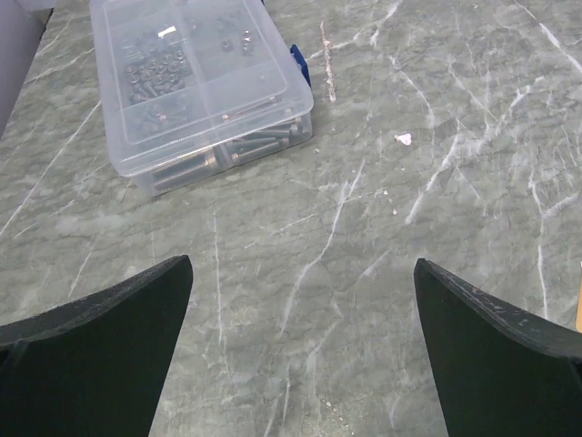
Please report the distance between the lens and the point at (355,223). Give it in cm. 24.9 cm
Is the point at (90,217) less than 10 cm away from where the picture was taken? nope
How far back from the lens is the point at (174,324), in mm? 137 mm
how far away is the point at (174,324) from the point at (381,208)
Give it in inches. 6.2 in
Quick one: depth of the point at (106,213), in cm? 28.5 cm
